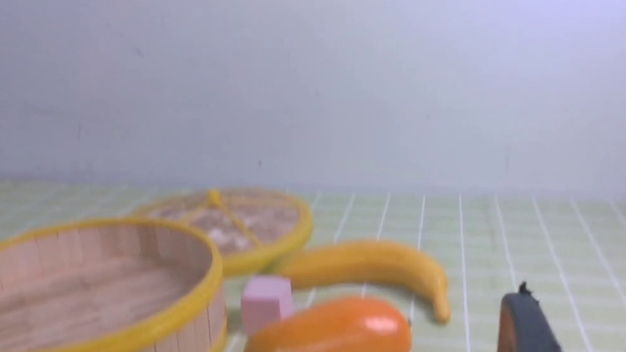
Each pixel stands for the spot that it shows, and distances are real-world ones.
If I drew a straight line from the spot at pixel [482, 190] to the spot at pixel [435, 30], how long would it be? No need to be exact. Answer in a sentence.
As the crow flies, the spot at pixel [482, 190] to the spot at pixel [435, 30] is 223 mm.
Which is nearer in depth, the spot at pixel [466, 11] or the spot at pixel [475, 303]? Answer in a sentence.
Out of the spot at pixel [466, 11] and the spot at pixel [475, 303], closest to the camera is the spot at pixel [475, 303].
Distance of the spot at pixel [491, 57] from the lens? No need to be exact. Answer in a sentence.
The depth of the spot at pixel [491, 57] is 709 mm.
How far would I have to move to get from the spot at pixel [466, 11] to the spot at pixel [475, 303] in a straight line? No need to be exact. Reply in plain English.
Straight-line distance, the spot at pixel [466, 11] to the spot at pixel [475, 303]: 360 mm.
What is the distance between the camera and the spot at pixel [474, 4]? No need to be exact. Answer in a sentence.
Looking through the camera, the spot at pixel [474, 4] is about 691 mm away.
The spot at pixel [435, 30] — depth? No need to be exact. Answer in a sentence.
Relative to the camera, the spot at pixel [435, 30] sits at a depth of 708 mm.
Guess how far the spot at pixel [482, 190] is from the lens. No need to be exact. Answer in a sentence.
The spot at pixel [482, 190] lies at roughly 771 mm from the camera.
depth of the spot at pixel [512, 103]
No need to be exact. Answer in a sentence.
Looking through the camera, the spot at pixel [512, 103] is about 723 mm away.
